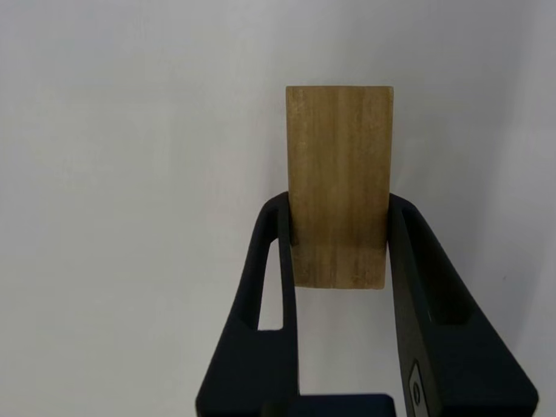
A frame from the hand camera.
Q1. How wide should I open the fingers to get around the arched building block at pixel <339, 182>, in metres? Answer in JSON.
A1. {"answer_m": 0.028}

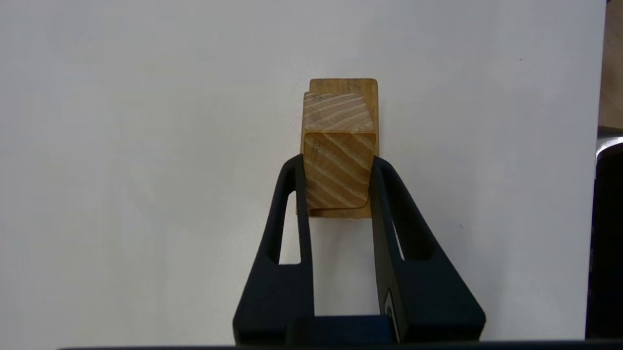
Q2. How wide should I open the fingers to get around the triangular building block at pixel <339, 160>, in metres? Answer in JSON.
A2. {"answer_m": 0.026}

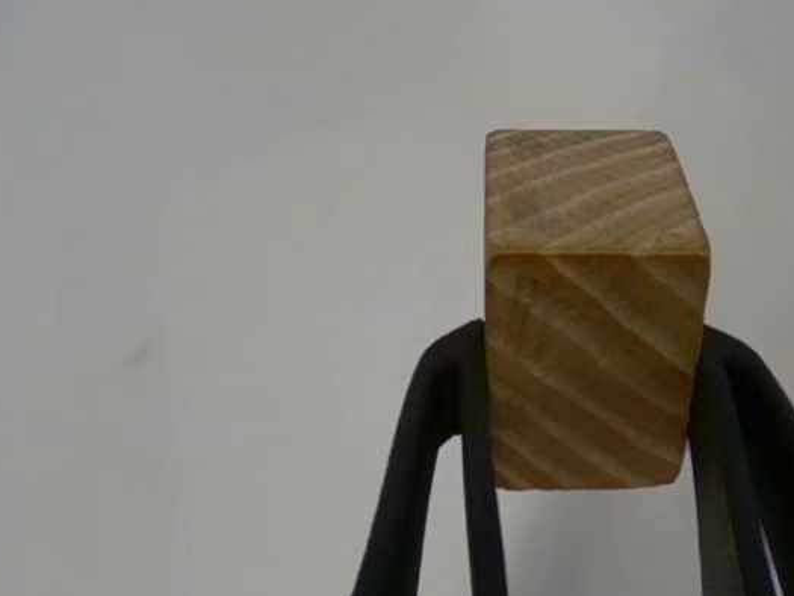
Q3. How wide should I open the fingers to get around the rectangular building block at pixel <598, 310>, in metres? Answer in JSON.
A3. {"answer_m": 0.026}

